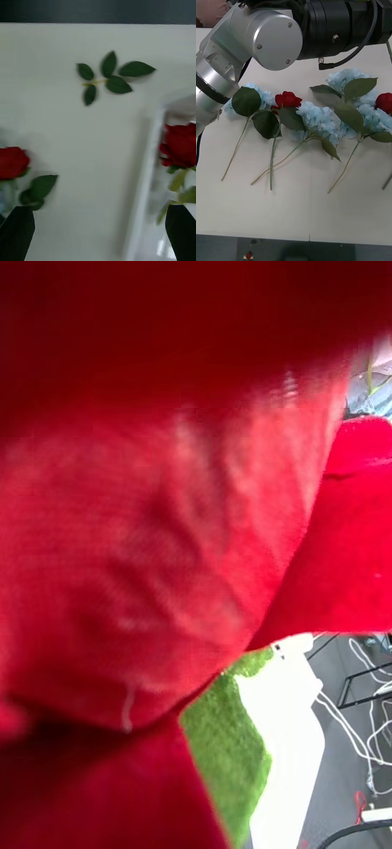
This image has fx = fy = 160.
> How far away from the viewer does the point at (54, 247) sit in cm?
33.2 centimeters
> Report the point-to-point distance between the white table at (93, 155) and the leaf sprig at (108, 79). Give it in cm.
15.9 centimeters
> Estimate the distance from the camera to the leaf sprig at (108, 79). Give it in cm.
33.1 centimeters
> Let me know the depth of the point at (9, 168). Give it in cm.
29.3 centimeters
> So how far is the point at (41, 198) from the red flowers at (12, 162) in cm?
9.6 centimeters
> Depth to the red flowers at (12, 162), please. Give it in cm.
29.6 centimeters
> The white table at (93, 155) — depth in cm?
33.2 centimeters
